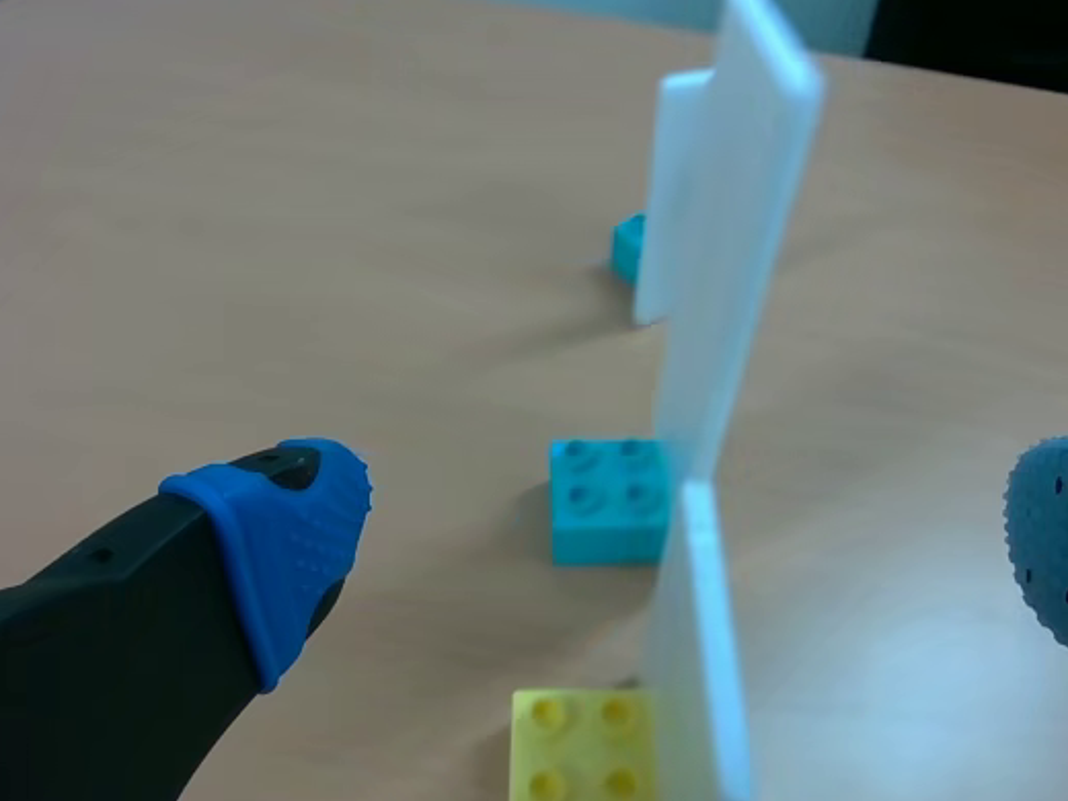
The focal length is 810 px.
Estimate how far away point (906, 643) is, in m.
0.231
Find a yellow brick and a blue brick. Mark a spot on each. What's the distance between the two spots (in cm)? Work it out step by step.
Yellow brick: pixel (584, 797), depth ≈ 16.9 cm
Blue brick: pixel (606, 483), depth ≈ 22.6 cm
Offset across the image ≈ 6.3 cm
Depth offset = 22.6 - 16.9 = 5.7 cm
Distance = √(offset across the image² + depth offset²) = √(6.3² + 5.7²) = 8.5 cm
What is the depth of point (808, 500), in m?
0.261
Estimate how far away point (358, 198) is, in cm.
33.3
